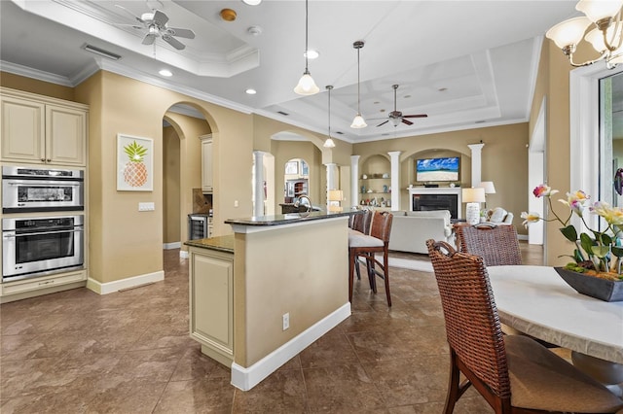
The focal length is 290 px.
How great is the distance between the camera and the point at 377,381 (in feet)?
6.17

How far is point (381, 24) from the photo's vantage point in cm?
289

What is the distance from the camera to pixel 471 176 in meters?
7.94

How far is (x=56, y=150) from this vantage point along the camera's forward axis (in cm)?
354

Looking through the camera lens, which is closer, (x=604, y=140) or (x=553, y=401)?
(x=553, y=401)

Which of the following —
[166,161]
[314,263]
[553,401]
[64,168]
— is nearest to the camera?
[553,401]

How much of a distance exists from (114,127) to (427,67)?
472cm

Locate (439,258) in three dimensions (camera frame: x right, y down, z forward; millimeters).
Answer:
(516, 210, 1170)

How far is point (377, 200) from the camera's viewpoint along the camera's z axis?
962 cm

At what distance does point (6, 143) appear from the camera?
3.18m

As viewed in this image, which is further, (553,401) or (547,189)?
(547,189)

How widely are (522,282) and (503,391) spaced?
622mm

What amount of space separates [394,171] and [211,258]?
783 cm

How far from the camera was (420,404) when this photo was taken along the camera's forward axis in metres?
1.67

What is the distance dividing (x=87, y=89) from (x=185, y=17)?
1805 millimetres

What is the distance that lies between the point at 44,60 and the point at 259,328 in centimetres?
424

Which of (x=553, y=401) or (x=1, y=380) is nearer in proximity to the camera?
(x=553, y=401)

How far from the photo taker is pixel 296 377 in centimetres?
192

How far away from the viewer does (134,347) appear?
2.30 metres

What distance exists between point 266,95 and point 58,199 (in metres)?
3.20

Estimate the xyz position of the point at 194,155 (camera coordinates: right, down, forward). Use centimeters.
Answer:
(-237, -105, 586)

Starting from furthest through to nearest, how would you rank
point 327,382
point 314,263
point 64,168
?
point 64,168 → point 314,263 → point 327,382

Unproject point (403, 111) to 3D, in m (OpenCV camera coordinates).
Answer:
(2.33, -2.43, 7.35)
